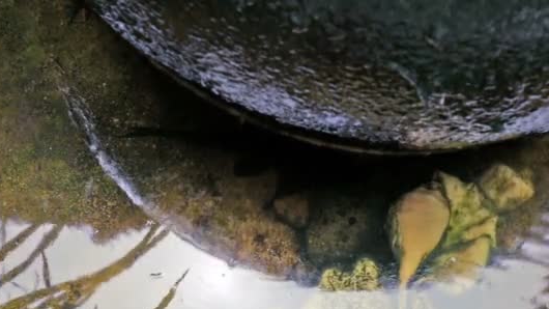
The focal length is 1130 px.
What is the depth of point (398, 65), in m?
1.47
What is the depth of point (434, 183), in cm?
185.9
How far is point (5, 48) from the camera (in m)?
1.95
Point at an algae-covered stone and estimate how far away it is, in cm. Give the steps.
Position in the image: (416, 228)
Edges: (400, 283), (430, 189)
Span in the image = sqrt((430 - 400)^2 + (283 - 189)^2) = 99 px
Real span: about 16.0 cm
Distance from the camera = focal length * real span / span in the image = 1130 * 16.0 / 99 = 182.6 cm
